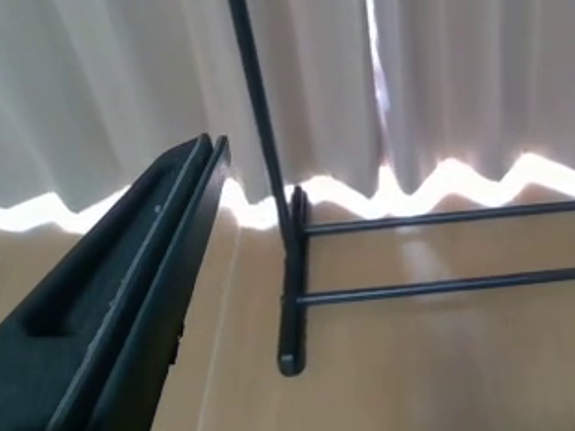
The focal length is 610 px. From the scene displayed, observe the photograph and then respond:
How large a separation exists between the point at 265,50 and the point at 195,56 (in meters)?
0.13

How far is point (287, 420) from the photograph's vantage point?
927 millimetres

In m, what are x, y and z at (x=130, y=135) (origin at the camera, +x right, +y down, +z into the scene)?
(-0.289, -0.153, 1.209)

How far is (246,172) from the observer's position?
3.939 ft

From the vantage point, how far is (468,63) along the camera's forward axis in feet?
3.30

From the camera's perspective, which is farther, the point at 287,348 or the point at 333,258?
the point at 333,258

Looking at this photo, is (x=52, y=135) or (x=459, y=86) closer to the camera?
(x=459, y=86)

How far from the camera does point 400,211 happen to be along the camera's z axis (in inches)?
46.65

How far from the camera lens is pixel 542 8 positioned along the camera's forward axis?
93.0 cm

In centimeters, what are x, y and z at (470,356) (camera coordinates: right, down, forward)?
(28.3, 21.9, 93.1)

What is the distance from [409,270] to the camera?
1081mm

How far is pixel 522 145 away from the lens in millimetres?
1134

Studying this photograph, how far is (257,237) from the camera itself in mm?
1210

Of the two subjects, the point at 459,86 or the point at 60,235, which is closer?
the point at 459,86

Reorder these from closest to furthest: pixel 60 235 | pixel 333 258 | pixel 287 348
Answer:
pixel 287 348 < pixel 333 258 < pixel 60 235

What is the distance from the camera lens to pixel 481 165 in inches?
45.33

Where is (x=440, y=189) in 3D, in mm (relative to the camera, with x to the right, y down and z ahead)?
(305, -53, 1192)

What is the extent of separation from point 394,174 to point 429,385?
424mm

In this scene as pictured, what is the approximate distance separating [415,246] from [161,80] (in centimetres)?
53.9

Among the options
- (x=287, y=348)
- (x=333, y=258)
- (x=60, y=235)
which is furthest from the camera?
(x=60, y=235)

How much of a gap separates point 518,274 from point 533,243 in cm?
8.6

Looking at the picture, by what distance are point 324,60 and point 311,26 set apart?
0.06 meters

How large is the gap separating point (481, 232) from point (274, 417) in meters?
0.49
